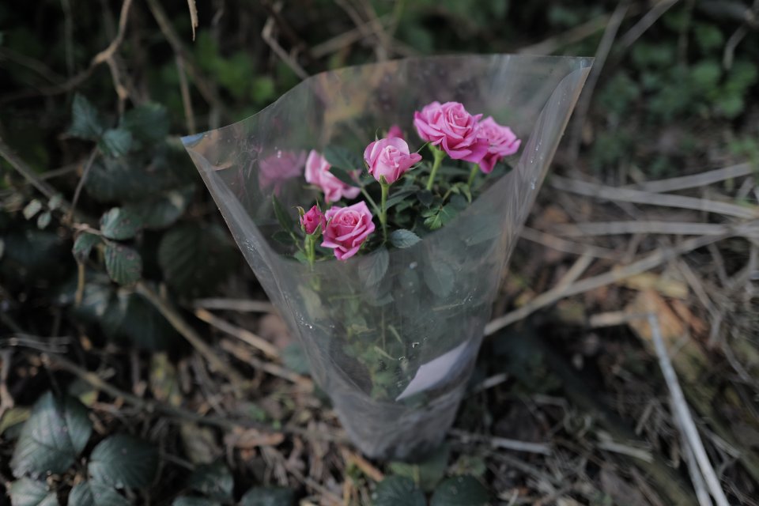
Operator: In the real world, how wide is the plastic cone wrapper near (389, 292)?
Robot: 11.1 inches.
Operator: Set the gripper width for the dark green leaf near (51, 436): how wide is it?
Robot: 1.9 inches.
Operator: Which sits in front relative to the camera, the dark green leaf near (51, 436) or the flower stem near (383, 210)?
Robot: The flower stem.
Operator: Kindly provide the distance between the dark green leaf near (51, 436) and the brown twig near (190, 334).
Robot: 5.8 inches.
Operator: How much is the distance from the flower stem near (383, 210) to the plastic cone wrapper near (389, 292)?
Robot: 2.1 inches.
